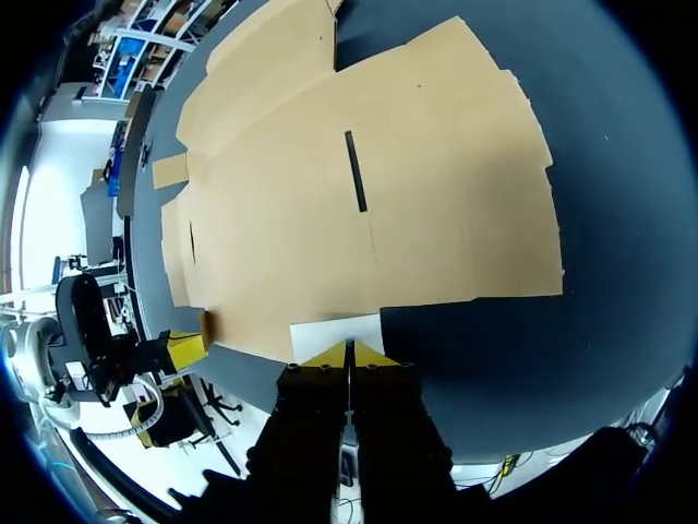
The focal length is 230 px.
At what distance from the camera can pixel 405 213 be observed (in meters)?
0.10

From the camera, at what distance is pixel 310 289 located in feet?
0.42

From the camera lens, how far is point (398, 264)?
102 mm

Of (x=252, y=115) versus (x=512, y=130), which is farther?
(x=252, y=115)

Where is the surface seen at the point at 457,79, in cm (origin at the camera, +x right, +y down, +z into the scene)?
(5.2, -8.9, 7.6)

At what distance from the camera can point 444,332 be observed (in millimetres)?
94

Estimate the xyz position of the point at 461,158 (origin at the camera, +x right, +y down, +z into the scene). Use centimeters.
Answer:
(4.7, -4.4, 8.3)

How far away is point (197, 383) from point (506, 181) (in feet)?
10.58

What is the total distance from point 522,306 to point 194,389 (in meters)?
3.49

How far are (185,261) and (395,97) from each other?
0.844ft

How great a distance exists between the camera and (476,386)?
0.09 meters

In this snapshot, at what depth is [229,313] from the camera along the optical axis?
17.3 centimetres

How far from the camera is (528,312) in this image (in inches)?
2.94

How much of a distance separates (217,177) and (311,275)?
13.4 centimetres

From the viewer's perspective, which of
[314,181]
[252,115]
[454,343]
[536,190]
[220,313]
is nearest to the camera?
[536,190]

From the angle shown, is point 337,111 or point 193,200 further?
point 193,200

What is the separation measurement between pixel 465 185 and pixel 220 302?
20.1 centimetres

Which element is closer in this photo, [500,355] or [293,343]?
[500,355]

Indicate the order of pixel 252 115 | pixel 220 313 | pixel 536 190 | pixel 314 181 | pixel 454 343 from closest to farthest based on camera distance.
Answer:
pixel 536 190
pixel 454 343
pixel 314 181
pixel 252 115
pixel 220 313

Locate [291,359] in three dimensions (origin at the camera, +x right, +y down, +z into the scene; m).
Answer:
(-0.040, 0.065, 0.141)

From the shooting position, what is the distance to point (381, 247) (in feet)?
0.34

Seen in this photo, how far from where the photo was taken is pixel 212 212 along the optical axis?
17.5cm

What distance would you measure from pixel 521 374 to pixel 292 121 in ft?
0.62
